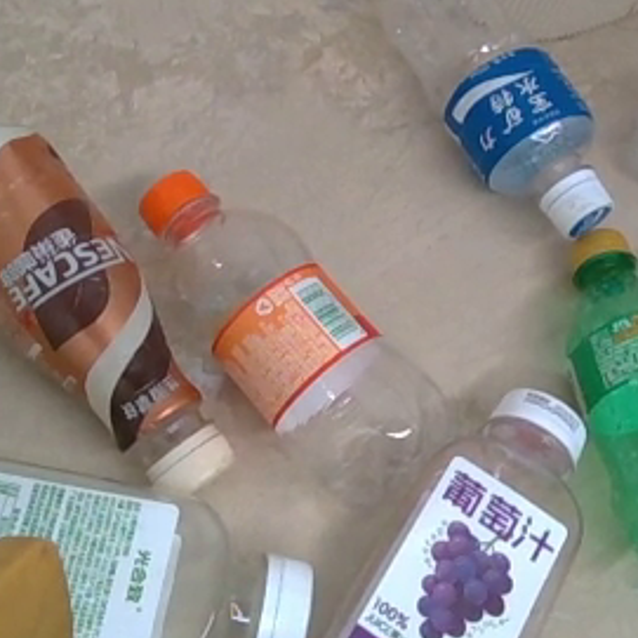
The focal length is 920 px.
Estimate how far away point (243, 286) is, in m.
0.368
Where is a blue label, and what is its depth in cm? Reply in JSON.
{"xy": [516, 118], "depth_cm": 44.2}
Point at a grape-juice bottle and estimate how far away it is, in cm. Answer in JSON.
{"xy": [462, 582], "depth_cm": 33.4}
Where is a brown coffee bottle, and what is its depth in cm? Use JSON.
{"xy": [50, 276], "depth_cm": 34.4}
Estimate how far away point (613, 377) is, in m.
0.389
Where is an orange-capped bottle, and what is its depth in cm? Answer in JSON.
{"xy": [286, 335], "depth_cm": 35.2}
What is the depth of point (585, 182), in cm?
44.3
